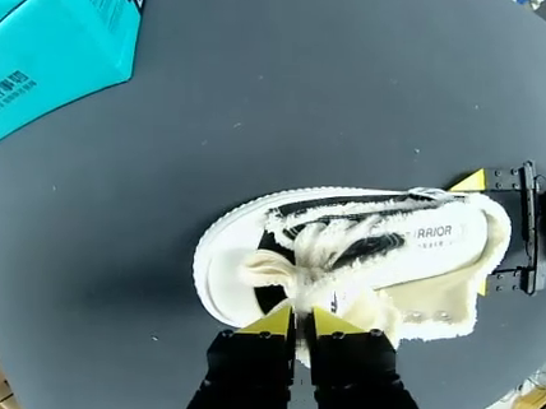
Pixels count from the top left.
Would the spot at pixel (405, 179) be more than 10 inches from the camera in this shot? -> No.
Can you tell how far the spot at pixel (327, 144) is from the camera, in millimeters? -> 219 millimeters.
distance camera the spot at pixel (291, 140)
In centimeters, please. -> 21.9 centimeters.
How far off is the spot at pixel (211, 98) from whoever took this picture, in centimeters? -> 22.0 centimeters.
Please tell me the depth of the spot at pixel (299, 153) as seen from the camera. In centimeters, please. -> 21.8 centimeters.
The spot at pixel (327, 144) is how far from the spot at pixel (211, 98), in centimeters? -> 10.9 centimeters.
